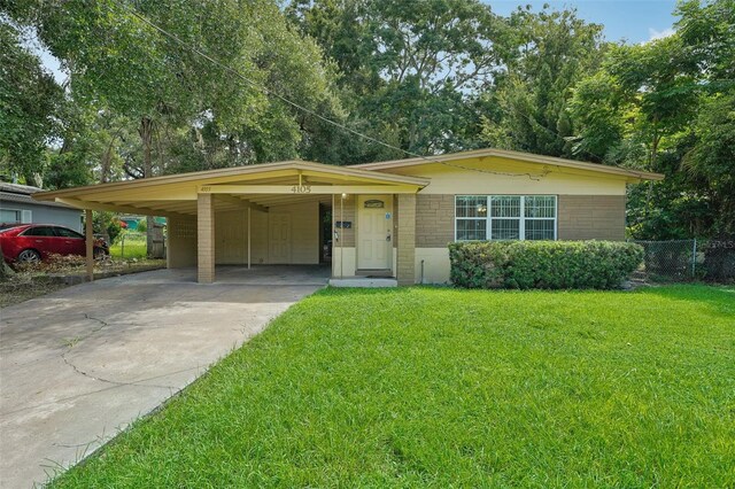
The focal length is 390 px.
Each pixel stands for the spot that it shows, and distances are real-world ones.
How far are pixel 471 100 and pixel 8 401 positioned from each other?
25.8 m

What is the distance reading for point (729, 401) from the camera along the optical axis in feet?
10.9

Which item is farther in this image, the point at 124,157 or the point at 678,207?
the point at 124,157

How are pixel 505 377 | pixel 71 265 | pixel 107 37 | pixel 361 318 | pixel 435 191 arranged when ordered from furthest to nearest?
pixel 71 265 > pixel 435 191 > pixel 107 37 > pixel 361 318 > pixel 505 377

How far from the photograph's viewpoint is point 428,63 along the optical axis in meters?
24.6

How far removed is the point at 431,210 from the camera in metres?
10.5

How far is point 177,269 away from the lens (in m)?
14.0

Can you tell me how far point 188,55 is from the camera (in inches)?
364

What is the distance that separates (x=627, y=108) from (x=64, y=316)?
16628 mm

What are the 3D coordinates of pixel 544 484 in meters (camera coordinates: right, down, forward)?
(1.04, 1.41, 2.32)

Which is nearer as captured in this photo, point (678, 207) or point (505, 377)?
point (505, 377)

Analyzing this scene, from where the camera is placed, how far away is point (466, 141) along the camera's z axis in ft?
79.6

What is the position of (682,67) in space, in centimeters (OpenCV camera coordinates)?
(929, -523, 1162)

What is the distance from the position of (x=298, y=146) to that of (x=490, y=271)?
12850 mm

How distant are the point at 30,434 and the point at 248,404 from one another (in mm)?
1568

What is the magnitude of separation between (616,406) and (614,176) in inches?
343

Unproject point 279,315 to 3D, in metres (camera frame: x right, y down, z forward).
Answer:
(-1.46, 1.18, 6.57)

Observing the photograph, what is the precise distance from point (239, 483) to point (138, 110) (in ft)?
28.7

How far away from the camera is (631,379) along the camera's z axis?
3.73m

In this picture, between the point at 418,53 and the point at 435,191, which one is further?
the point at 418,53

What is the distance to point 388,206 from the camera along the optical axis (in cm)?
1092

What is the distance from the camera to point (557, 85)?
1816 centimetres

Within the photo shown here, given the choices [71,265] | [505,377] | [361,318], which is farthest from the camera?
[71,265]
